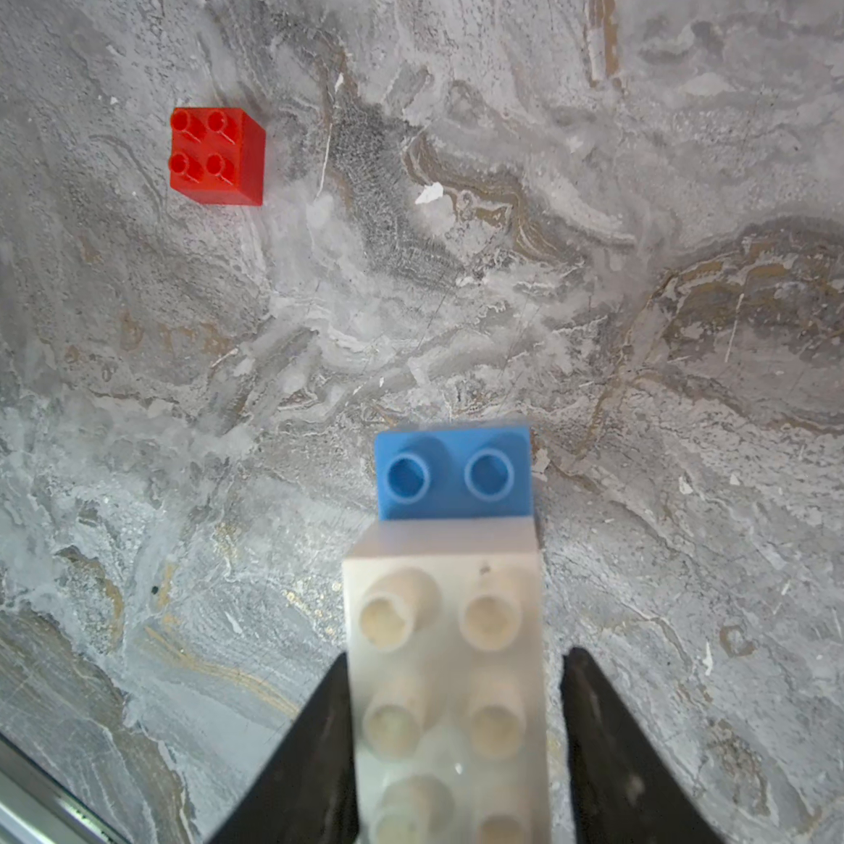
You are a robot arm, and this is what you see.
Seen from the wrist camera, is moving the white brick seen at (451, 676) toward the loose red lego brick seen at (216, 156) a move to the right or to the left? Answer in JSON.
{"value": "left"}
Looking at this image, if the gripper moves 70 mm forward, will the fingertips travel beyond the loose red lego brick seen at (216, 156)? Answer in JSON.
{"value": false}
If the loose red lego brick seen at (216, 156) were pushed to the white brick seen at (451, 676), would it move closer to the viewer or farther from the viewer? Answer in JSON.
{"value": "closer"}
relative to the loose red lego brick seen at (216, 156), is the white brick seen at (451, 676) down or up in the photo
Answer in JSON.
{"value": "down"}
